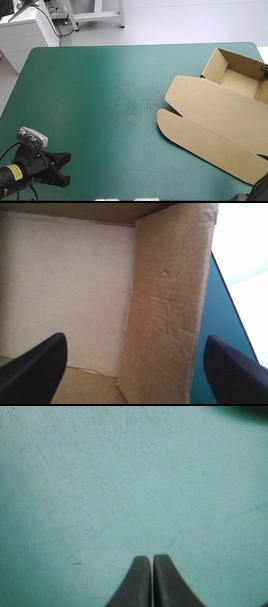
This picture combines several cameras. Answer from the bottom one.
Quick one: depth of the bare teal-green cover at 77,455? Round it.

36 centimeters

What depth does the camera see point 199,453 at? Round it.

38 centimeters

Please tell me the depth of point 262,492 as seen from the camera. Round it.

37 centimeters

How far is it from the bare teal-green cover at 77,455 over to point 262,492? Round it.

23 centimeters

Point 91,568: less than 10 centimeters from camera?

no

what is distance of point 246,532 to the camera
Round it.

35 centimeters

